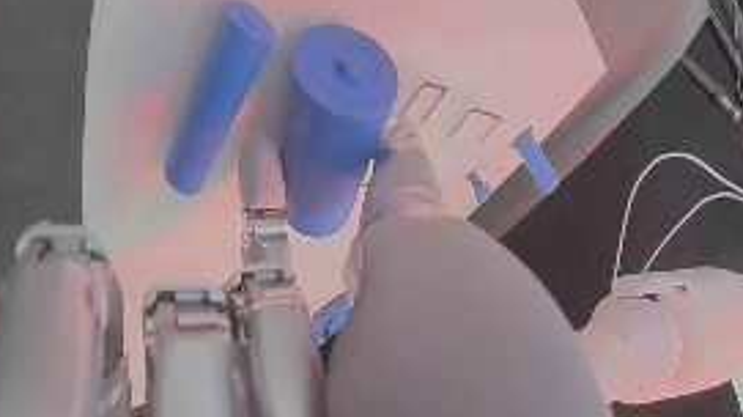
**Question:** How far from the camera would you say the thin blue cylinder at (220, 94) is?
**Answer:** 3.5 inches

